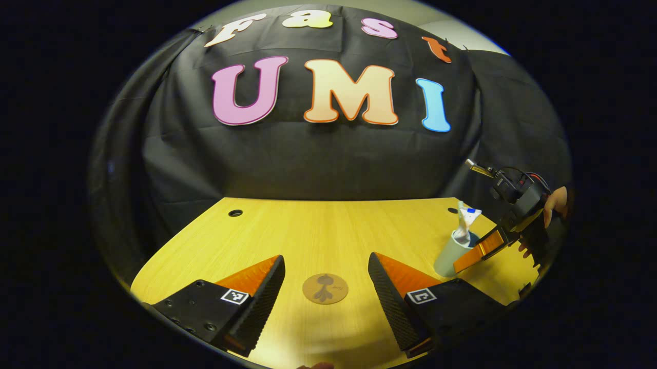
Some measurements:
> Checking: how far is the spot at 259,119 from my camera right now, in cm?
The depth is 49.1 centimetres.
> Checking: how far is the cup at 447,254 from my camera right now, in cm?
The depth is 24.2 centimetres.
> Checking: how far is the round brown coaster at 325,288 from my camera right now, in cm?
The depth is 25.4 centimetres.
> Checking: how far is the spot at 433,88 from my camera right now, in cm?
The depth is 48.0 centimetres.
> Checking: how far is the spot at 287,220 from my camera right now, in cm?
The depth is 50.3 centimetres.
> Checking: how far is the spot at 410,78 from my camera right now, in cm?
The depth is 47.3 centimetres.
